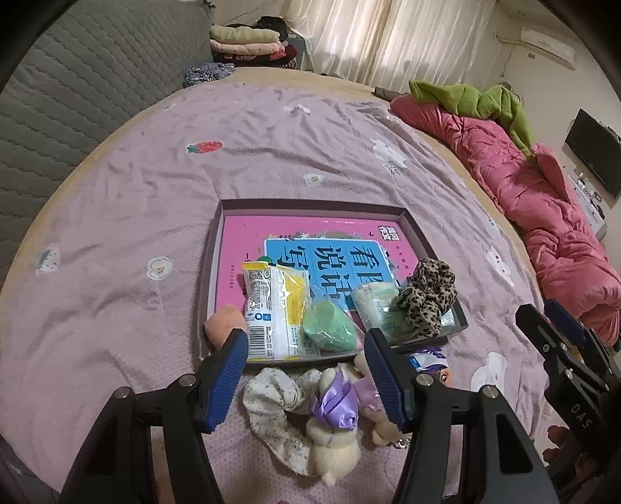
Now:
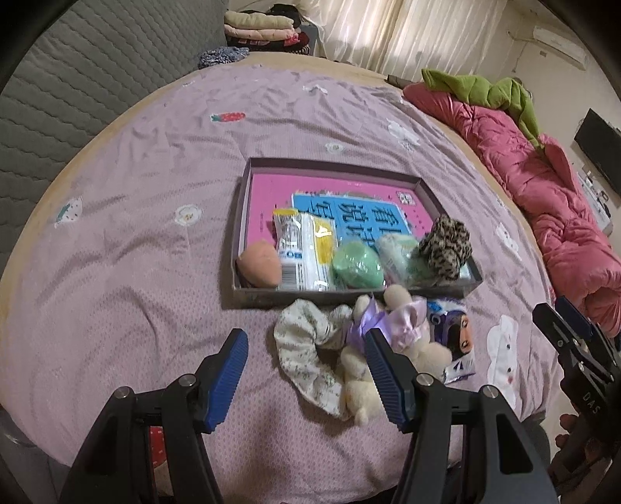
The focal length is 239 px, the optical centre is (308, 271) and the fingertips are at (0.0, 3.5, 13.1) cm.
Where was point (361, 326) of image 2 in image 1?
[324, 403]
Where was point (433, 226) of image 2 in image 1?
[415, 272]
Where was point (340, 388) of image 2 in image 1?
[308, 452]
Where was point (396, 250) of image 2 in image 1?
[372, 304]
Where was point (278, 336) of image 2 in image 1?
[247, 403]
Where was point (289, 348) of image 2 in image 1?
[258, 414]
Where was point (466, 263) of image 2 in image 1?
[450, 309]
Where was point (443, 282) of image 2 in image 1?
[422, 338]
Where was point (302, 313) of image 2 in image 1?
[269, 382]
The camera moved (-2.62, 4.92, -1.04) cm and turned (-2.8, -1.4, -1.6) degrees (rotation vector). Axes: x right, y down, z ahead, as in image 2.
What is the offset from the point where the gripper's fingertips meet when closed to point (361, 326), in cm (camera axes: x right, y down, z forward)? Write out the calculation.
Match in image 1: (324, 403)
Lens distortion: too large to triangulate
Estimated depth: about 16.6 cm
Right of the camera: about 3.9 cm
Down from the camera: about 4.0 cm
Offset = (right, down, depth) - fingertips = (3.9, 4.0, 16.6) - (0.0, 3.5, 13.1) = (3.9, 0.5, 3.5) cm
Would closing now pinch that exact spot? no
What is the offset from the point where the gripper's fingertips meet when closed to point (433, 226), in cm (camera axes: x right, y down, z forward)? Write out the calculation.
Match in image 1: (415, 272)
Lens distortion: too large to triangulate
Estimated depth: about 26.8 cm
Right of the camera: about 15.9 cm
Down from the camera: about -5.6 cm
Offset = (right, down, depth) - fingertips = (15.9, -5.6, 26.8) - (0.0, 3.5, 13.1) = (15.9, -9.1, 13.7) cm
Would closing now pinch that exact spot? no
